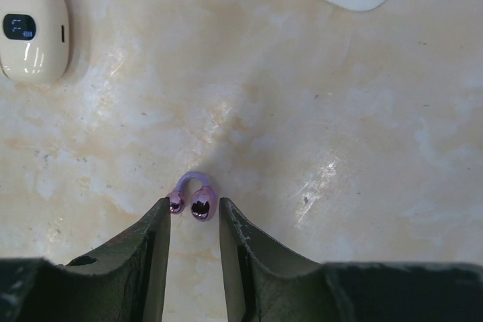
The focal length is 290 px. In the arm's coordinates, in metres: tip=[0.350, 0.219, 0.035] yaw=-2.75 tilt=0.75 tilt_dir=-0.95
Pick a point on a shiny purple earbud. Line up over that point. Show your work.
Shiny purple earbud: at (203, 199)
Where the gripper would land: (197, 199)
Offset right in the image: about 0.003 m
Offset up in the image: about 0.000 m
Image right, in the arm's axes = (cos(yaw), sin(yaw)) = (cos(-2.75), sin(-2.75)) = (-0.924, -0.382)
Image up, in the arm's axes = (-sin(yaw), cos(yaw)) = (0.382, -0.924)
Move = offset right * image right + offset up * image up = 0.003 * (-0.924, -0.382) + 0.000 * (0.382, -0.924) = (-0.003, -0.001) m
Target = tip + move = (0.350, 0.219) + (-0.003, -0.001) = (0.347, 0.218) m
Distance to move = sqrt((-0.003)^2 + (-0.001)^2) = 0.003 m
Lined up to begin with (within 0.02 m)? 0.003 < 0.02, so yes
